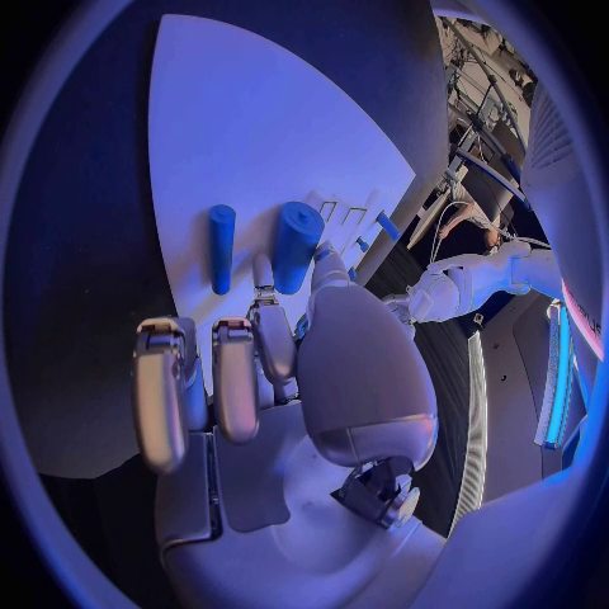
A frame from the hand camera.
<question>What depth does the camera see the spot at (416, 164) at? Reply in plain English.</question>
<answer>Looks like 8.9 inches.</answer>
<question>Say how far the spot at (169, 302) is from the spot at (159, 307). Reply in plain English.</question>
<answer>Best guess: 0.3 inches.</answer>
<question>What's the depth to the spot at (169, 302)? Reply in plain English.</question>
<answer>Roughly 4.0 inches from the viewpoint.</answer>
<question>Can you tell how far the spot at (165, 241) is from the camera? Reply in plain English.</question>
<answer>The depth is 2.9 inches.</answer>
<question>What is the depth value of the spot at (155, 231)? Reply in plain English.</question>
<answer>2.6 inches, roughly.</answer>
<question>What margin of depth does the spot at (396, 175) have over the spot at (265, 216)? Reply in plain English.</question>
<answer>3.4 inches behind.</answer>
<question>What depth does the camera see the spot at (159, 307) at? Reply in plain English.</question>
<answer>Maybe 3.8 inches.</answer>
